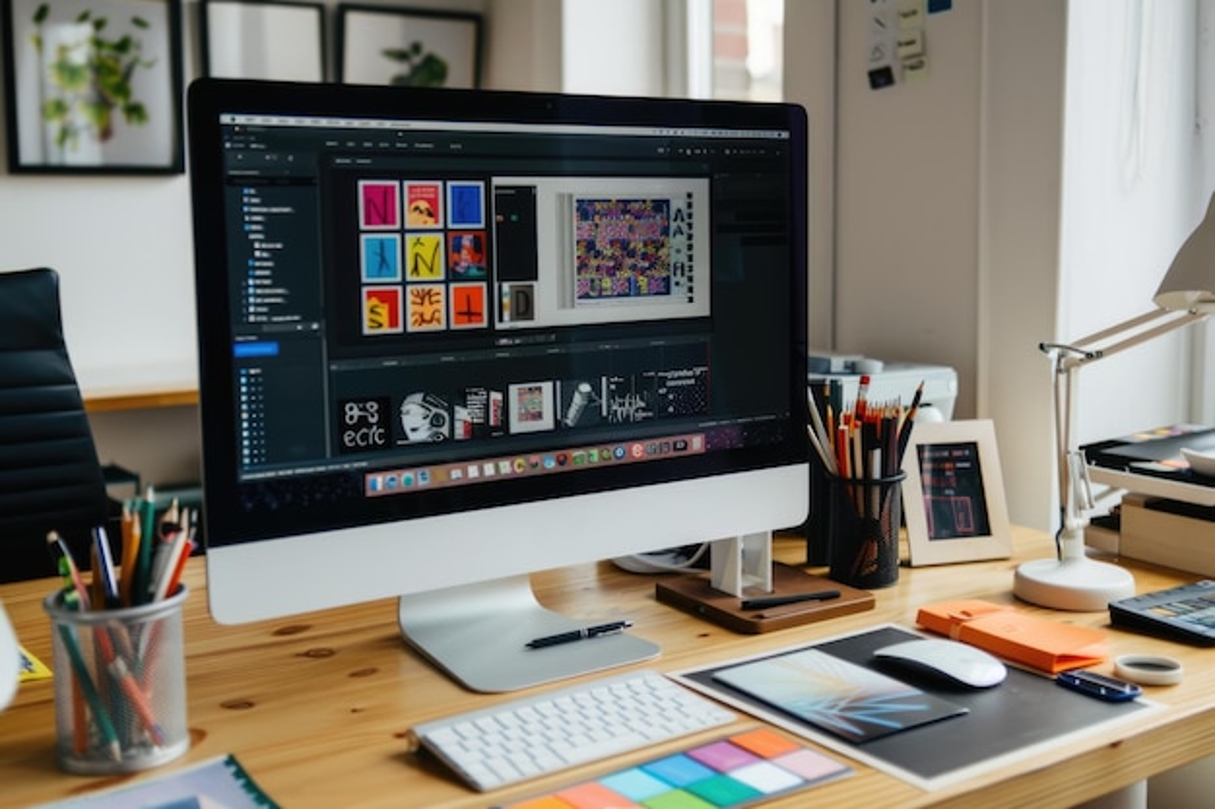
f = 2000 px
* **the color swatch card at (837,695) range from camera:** 1.64m
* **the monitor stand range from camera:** 1.77m
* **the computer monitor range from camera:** 1.70m
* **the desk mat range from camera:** 1.56m
